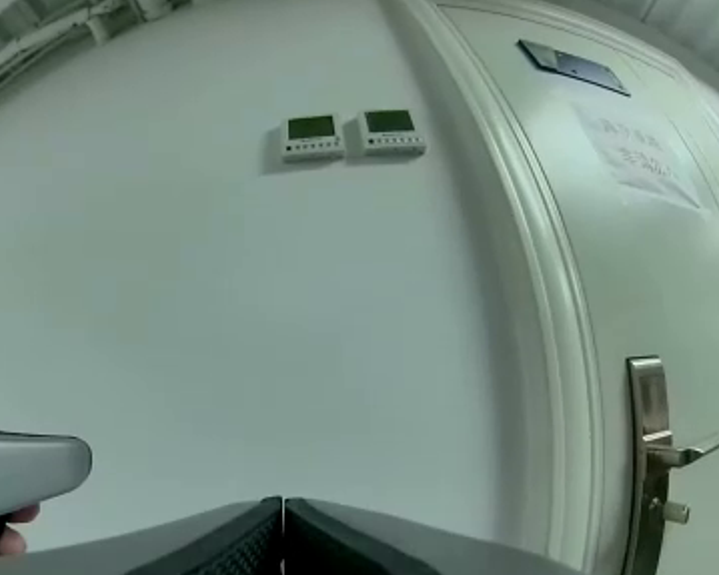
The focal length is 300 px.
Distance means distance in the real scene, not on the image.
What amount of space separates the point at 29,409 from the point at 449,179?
704 millimetres

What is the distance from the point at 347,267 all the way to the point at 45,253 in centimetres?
51.3

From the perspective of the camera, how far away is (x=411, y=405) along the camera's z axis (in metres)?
0.31

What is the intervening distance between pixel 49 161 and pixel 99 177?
0.22m

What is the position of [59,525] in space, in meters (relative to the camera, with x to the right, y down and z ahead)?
(-0.387, 0.311, 0.193)

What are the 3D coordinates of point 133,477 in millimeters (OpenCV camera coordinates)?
(-258, 220, 242)

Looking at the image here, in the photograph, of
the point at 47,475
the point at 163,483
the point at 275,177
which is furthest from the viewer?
the point at 275,177

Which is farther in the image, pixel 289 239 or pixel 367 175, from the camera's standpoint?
pixel 367 175

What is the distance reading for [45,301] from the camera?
31.6 cm

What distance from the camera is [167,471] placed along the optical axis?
0.25 metres

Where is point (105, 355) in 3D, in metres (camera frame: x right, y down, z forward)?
(-0.326, 0.079, 0.296)

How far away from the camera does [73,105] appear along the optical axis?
0.51m

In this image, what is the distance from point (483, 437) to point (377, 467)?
122 millimetres

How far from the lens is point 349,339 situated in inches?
13.11

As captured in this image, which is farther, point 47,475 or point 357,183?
point 357,183

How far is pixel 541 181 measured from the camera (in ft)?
1.50

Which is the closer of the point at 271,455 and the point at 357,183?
the point at 271,455

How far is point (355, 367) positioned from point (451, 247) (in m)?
0.19

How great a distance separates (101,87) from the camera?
0.53 m

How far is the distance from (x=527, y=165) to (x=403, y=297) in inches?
12.11

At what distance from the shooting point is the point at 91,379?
0.922ft

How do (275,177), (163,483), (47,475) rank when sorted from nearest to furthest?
(47,475), (163,483), (275,177)

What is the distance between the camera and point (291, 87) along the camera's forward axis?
0.50 meters
